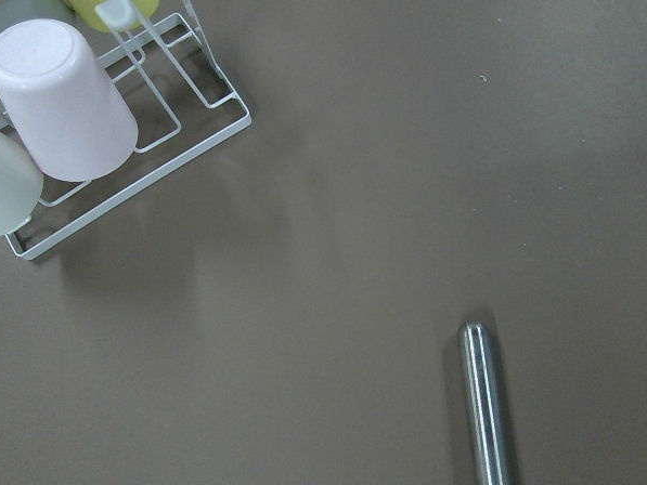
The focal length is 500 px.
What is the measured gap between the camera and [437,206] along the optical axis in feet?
1.37

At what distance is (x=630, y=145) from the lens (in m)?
0.43

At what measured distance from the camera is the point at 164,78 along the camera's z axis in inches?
18.08

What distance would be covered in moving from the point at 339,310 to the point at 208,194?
0.15 metres

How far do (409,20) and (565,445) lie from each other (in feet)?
1.25

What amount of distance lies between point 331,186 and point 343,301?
0.10m

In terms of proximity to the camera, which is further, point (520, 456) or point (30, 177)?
point (520, 456)

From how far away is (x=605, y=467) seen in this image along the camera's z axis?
0.36 m

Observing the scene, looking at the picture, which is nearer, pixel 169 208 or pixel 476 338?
pixel 476 338

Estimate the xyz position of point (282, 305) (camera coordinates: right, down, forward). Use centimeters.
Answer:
(-3.3, 5.1, 40.2)

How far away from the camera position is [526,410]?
0.37m

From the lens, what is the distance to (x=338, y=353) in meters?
0.39

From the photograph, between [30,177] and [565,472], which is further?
[565,472]

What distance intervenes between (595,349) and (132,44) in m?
0.47

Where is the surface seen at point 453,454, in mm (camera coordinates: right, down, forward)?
(95, 155, 368)

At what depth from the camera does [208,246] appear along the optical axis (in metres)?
0.42

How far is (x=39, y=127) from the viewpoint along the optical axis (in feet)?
1.00

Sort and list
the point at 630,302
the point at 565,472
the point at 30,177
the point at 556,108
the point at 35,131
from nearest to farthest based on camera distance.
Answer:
the point at 35,131 < the point at 30,177 < the point at 565,472 < the point at 630,302 < the point at 556,108

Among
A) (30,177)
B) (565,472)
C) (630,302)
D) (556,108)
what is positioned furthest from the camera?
(556,108)

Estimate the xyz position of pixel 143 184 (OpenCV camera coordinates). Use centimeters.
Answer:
(-15.3, -4.9, 42.7)

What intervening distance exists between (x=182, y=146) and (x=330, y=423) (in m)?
0.26

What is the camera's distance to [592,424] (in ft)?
1.21

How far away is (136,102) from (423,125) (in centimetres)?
25.7
